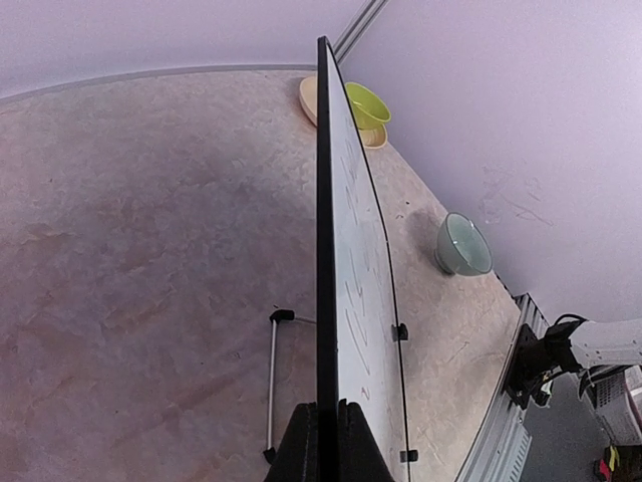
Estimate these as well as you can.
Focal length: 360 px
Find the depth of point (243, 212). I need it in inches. 16.3 inches
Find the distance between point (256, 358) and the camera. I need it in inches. 12.8 inches
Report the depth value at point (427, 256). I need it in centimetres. 57.9 centimetres
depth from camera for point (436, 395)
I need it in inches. 16.7 inches
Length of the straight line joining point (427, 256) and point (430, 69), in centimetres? 42.0 centimetres
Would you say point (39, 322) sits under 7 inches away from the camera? no
